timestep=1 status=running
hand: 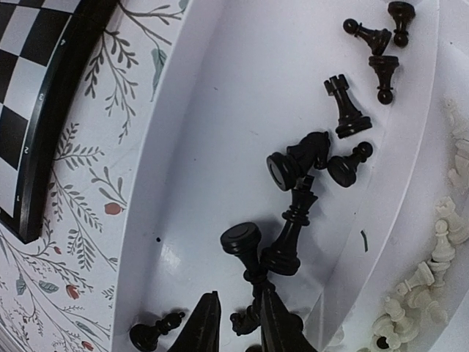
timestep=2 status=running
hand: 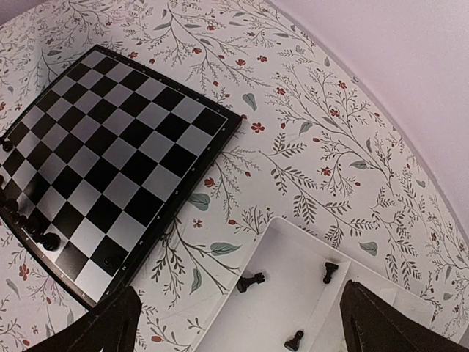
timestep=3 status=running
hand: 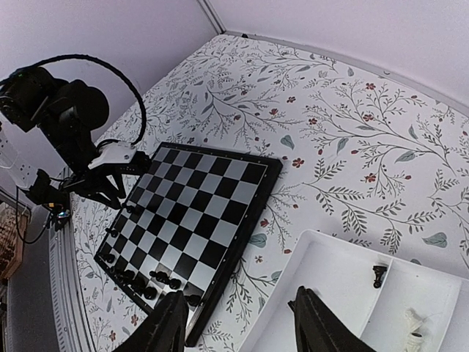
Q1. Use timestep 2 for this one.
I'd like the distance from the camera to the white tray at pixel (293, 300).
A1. around 24.3 cm

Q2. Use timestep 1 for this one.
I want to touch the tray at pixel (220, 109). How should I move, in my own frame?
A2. 0.8 cm left, 6.5 cm up and 5.5 cm forward

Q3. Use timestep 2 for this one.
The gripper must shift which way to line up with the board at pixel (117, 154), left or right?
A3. left

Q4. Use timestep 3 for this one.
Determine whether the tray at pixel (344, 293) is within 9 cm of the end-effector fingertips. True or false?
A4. false

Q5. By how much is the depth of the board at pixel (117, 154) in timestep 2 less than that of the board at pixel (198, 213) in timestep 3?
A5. 10.0 cm

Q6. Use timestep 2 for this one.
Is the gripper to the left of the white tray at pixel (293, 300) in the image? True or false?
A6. true

